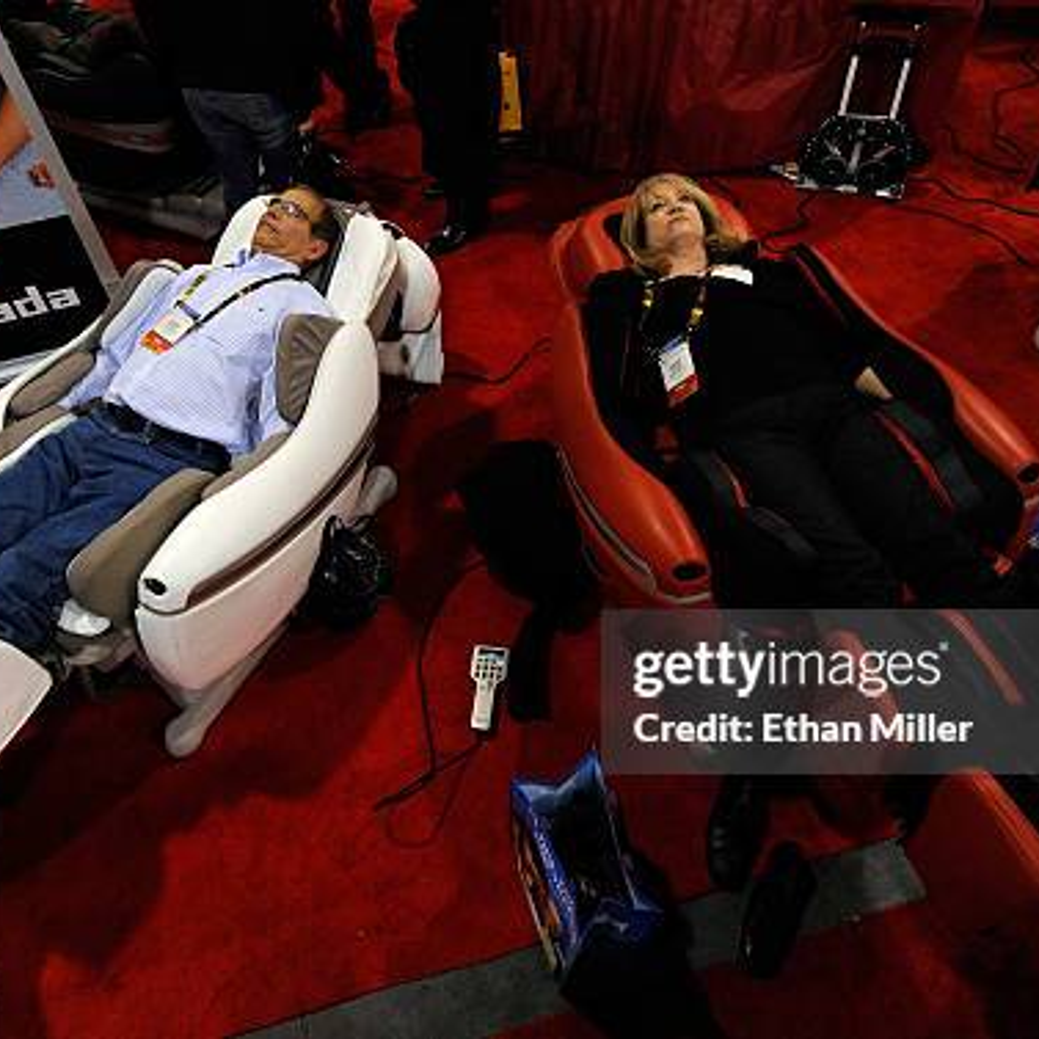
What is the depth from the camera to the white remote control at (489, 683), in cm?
210.8
